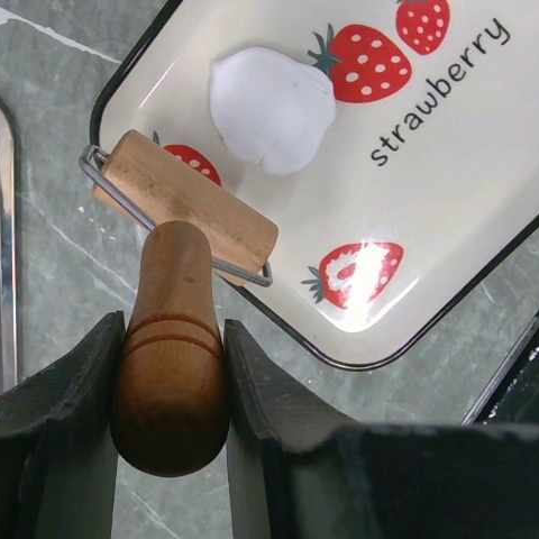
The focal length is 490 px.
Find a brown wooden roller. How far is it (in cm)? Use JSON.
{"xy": [175, 195], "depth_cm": 23.7}
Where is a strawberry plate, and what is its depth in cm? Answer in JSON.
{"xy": [496, 92], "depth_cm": 30.0}
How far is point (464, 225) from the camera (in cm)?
32.2
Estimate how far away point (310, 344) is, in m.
0.35
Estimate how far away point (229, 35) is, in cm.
30.4
